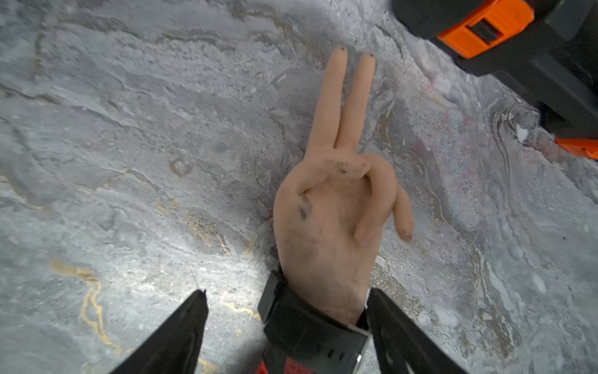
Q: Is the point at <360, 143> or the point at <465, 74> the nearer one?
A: The point at <360, 143>
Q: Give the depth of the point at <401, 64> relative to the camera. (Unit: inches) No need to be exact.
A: 8 inches
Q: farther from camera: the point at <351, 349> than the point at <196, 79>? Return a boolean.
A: False
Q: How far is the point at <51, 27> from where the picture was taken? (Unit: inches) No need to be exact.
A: 5 inches
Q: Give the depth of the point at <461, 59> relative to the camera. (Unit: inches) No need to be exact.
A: 9 inches
